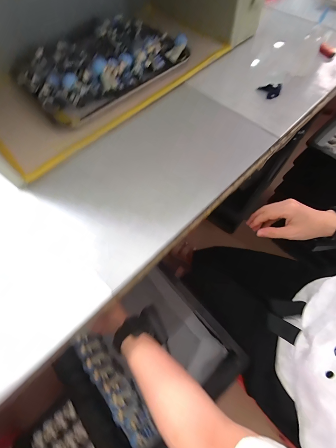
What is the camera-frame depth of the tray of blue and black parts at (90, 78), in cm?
47.6
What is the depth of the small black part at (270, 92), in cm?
45.1
